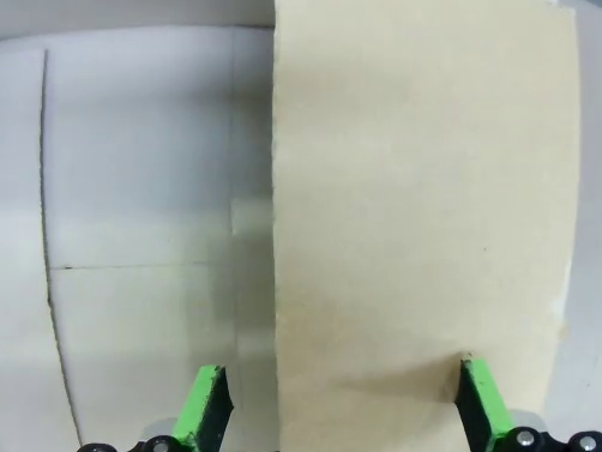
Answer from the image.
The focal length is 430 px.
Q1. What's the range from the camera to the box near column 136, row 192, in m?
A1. approximately 0.208 meters

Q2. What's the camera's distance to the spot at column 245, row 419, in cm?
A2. approximately 23.9 centimeters

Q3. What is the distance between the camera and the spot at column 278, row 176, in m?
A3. approximately 0.120 meters

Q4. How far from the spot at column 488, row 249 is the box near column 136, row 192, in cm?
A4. approximately 16.4 centimeters

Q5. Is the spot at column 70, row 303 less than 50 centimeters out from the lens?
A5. yes

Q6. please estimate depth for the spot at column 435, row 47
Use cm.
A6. approximately 12.3 centimeters

